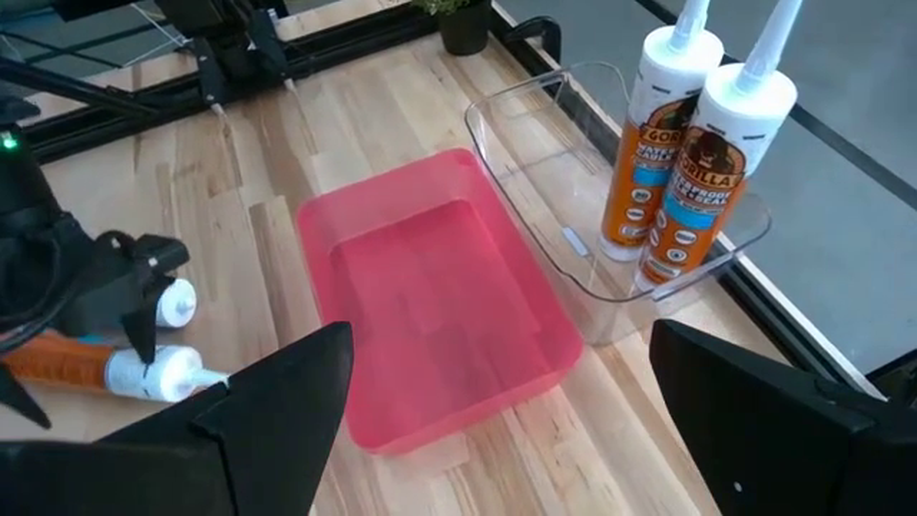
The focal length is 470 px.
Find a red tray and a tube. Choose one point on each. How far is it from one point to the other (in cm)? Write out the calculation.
Red tray: pixel (424, 270), depth ~ 48.3 cm
Tube: pixel (747, 101), depth ~ 26.2 cm
Offset in the image plane ~ 22.7 cm
Depth offset = 48.3 - 26.2 = 22.1 cm
Total distance = sqrt(offset in the image plane**2 + depth offset**2) = sqrt(22.7**2 + 22.1**2) = 31.7 cm
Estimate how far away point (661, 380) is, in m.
0.103
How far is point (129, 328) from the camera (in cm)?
38.1
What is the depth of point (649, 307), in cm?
38.3
